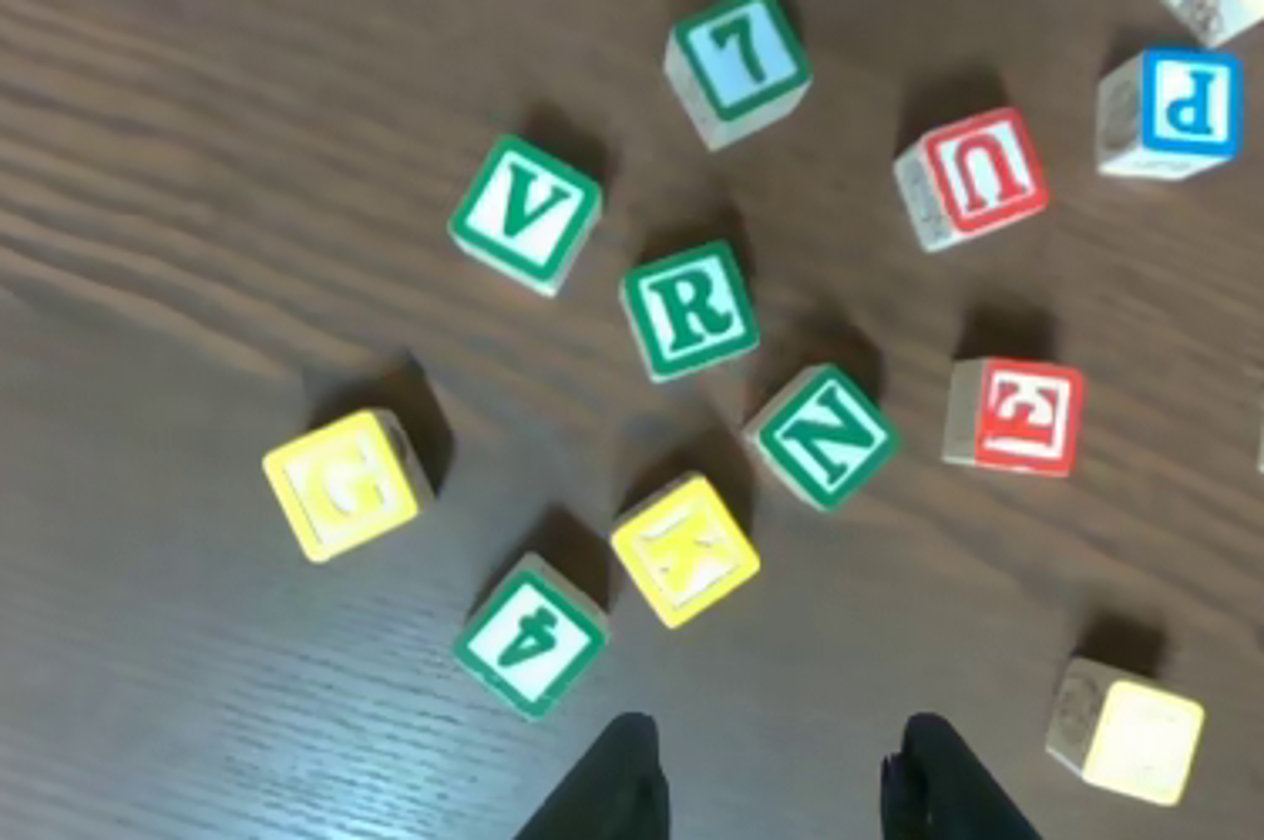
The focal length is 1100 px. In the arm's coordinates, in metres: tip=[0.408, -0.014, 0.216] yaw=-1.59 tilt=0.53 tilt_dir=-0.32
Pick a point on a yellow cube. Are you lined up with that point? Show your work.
Yellow cube: pixel (680, 542)
Going straight down, the gripper lands at: (636, 554)
Gap right in the picture ≈ 0.011 m
Gap up in the picture ≈ 0.003 m
Picture right, in the arm's axes = (cos(yaw), sin(yaw)) = (cos(-1.59), sin(-1.59)) = (-0.019, -1.000)
Picture up, in the arm's axes = (-sin(yaw), cos(yaw)) = (1.000, -0.019)
Move = gap right · picture right + gap up · picture up = 0.011 · (-0.019, -1.000) + 0.003 · (1.000, -0.019) = (0.003, -0.011) m
Goal = tip + move = (0.408, -0.014) + (0.003, -0.011) = (0.411, -0.025) m
Distance to move = √(0.003² + (-0.011)²) = 0.011 m
Lined up (within 0.02 m)? 0.011 < 0.02, so yes
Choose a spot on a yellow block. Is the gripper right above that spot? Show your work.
Yellow block: pixel (1144, 744)
Going straight down, the gripper lands at: (636, 554)
Gap right in the picture ≈ 0.142 m
Gap up in the picture ≈ -0.054 m
Picture right, in the arm's axes = (cos(yaw), sin(yaw)) = (cos(-1.59), sin(-1.59)) = (-0.019, -1.000)
Picture up, in the arm's axes = (-sin(yaw), cos(yaw)) = (1.000, -0.019)
Move = gap right · picture right + gap up · picture up = 0.142 · (-0.019, -1.000) + (-0.054) · (1.000, -0.019) = (-0.057, -0.141) m
Goal = tip + move = (0.408, -0.014) + (-0.057, -0.141) = (0.351, -0.155) m
Distance to move = √((-0.057)² + (-0.141)²) = 0.152 m
Lined up (within 0.02 m)? 0.152 ≥ 0.02, so no
